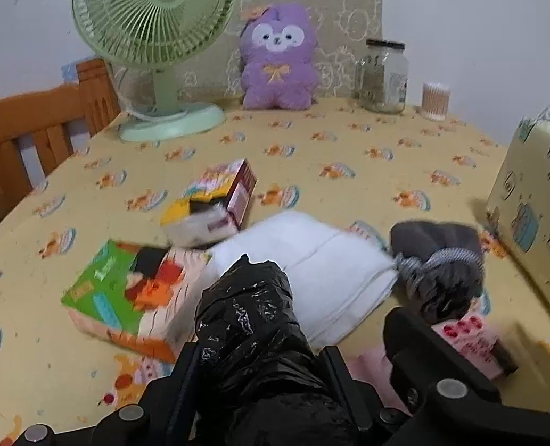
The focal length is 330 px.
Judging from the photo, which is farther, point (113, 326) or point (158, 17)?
point (158, 17)

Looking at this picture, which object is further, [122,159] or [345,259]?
[122,159]

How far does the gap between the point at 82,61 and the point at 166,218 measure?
581 millimetres

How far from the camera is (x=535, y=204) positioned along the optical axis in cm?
17.4

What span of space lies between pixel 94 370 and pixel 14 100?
29.66 inches

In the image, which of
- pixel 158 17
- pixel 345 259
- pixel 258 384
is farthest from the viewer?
pixel 158 17

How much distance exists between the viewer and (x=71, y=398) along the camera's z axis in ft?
0.382

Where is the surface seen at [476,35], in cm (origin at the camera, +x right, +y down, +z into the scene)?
(47.0, -45.8, 57.1)

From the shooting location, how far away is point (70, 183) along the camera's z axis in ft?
1.081

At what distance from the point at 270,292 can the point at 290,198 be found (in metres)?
0.168

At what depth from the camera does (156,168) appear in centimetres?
34.5

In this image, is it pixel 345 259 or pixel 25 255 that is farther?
pixel 25 255

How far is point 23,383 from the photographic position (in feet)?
0.389

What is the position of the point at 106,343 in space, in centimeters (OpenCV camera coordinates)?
(-8.8, 6.1, 14.7)

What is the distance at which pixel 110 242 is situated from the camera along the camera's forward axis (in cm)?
17.7

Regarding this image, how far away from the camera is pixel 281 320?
104mm

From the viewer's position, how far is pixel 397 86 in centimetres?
53.6

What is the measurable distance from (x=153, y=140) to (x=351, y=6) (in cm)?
48.1

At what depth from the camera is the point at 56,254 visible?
21.5 cm

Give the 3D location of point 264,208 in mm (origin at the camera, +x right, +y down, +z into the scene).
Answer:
(-8, -11, 260)

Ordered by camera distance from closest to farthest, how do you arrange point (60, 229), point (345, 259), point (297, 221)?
point (345, 259), point (297, 221), point (60, 229)

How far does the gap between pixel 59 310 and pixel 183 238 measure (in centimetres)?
9.4

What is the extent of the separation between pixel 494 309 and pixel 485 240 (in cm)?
8.0
